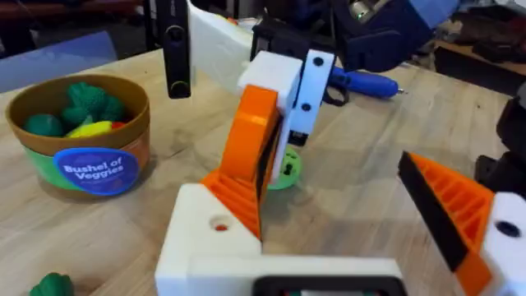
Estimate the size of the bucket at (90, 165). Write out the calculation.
Actual size: about 15.0 cm
Edges: (77, 76), (77, 198)
Size in pixels = 198 - 76 = 122 px
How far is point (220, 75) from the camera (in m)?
0.284
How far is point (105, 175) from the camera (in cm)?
32.1
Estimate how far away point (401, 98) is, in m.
0.686
